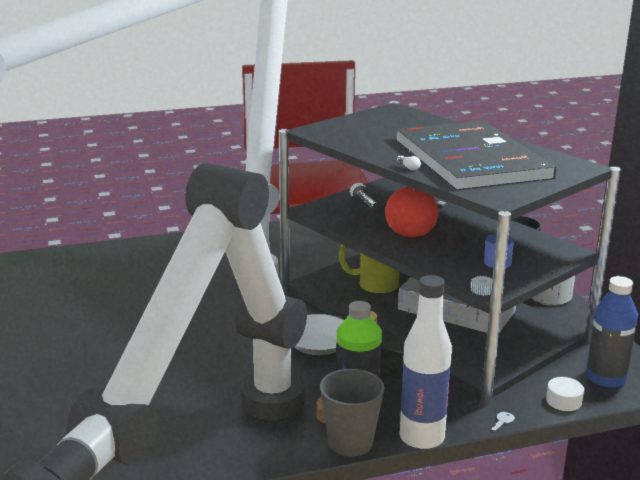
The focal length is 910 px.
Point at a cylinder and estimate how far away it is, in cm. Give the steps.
Position in the image: (564, 394)
Edges: (547, 391), (582, 397)
Size in pixels = sqrt((582 - 547)**2 + (397 - 391)**2) = 36 px
True size ~ 4.8 cm
Distance = focal length * true size / size in pixels = 910 * 4.8 / 36 = 121.3 cm
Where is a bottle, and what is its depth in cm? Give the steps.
Position in the image: (426, 370)
Edges: (403, 360), (450, 363)
Size in pixels = sqrt((450 - 403)**2 + (363 - 360)**2) = 47 px
True size ~ 5.9 cm
Distance = focal length * true size / size in pixels = 910 * 5.9 / 47 = 114.2 cm
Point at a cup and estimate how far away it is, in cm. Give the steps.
Position in the image: (351, 419)
Edges: (352, 369), (352, 455)
Size in pixels = 455 - 369 = 86 px
True size ~ 11.0 cm
Distance = focal length * true size / size in pixels = 910 * 11.0 / 86 = 116.4 cm
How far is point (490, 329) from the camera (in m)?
1.234
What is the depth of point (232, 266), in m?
1.128
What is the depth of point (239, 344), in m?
1.426
